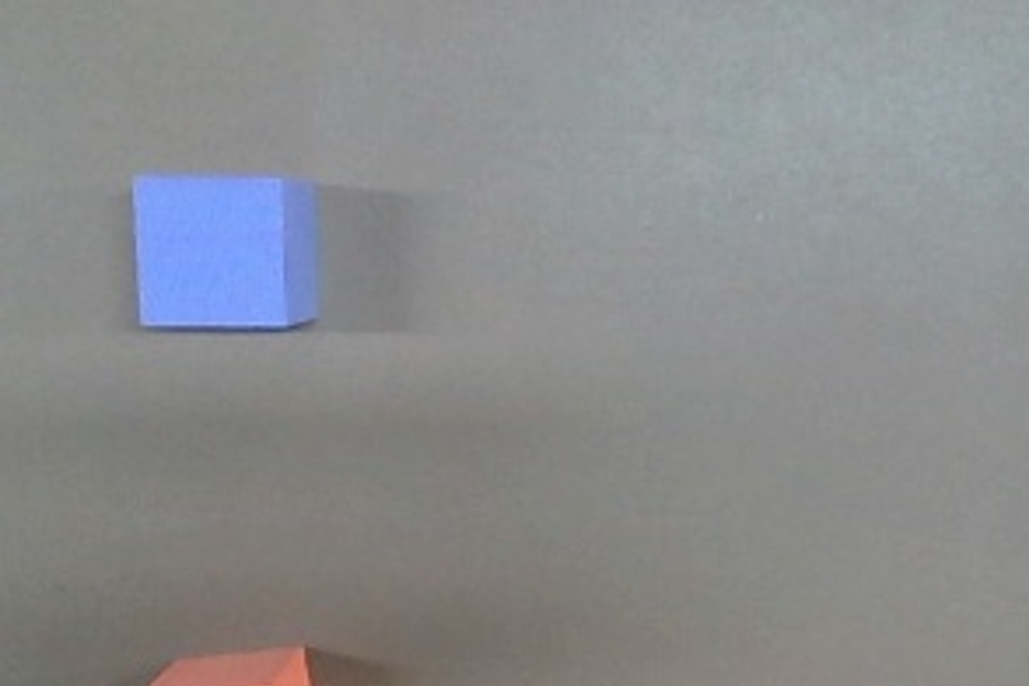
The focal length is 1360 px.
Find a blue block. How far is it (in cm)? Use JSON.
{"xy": [225, 243], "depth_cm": 54.6}
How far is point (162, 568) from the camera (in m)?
0.633
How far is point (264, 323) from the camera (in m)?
0.551
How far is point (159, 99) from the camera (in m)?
0.589
